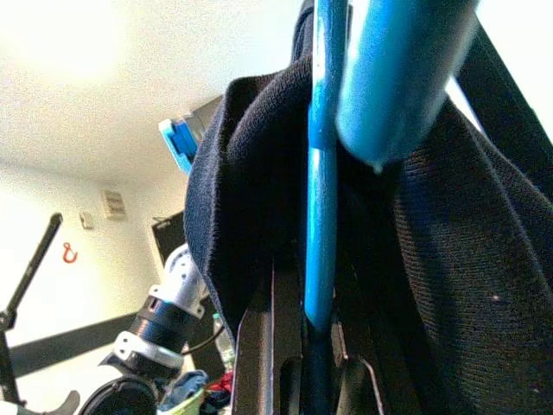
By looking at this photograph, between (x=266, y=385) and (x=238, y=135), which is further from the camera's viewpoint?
(x=238, y=135)

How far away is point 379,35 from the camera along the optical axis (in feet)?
0.265

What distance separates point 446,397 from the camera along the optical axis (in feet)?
0.246

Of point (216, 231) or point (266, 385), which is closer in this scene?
point (266, 385)

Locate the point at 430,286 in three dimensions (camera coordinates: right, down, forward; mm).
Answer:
(35, 19, 77)

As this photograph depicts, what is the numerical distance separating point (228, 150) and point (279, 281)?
3.5 centimetres

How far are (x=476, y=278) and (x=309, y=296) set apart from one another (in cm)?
3.5

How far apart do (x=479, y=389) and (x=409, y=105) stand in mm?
68

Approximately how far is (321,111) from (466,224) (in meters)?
0.039

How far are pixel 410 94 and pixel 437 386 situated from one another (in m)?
0.066

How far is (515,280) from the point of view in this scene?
0.081 metres

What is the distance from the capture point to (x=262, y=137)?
0.085m

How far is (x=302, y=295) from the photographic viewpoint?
0.075 m

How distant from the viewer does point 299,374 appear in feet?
0.213

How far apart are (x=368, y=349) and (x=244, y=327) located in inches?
1.00

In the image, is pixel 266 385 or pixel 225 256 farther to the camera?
pixel 225 256

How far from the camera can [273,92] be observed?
8.2 centimetres

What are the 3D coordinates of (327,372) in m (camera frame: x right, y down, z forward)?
(0.011, 0.034, 0.070)

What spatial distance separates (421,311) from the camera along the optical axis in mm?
79

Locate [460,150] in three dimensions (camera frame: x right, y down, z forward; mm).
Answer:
(41, -11, 76)

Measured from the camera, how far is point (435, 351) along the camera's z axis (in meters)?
0.077
